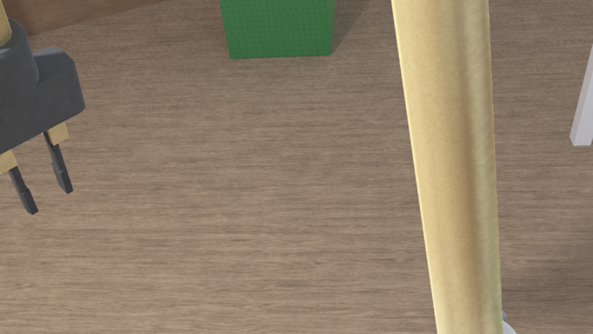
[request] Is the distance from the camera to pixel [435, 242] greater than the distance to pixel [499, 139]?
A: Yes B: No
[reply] B
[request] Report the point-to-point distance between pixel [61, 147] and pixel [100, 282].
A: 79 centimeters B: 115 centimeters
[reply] A
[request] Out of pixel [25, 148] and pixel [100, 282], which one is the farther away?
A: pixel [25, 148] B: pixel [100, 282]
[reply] A
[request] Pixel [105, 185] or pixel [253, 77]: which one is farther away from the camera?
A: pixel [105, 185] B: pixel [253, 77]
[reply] B
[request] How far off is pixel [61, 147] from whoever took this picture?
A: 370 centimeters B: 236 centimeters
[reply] B
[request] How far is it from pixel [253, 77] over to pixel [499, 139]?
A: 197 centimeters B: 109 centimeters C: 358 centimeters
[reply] B
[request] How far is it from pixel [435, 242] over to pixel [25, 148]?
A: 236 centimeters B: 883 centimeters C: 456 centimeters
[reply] A
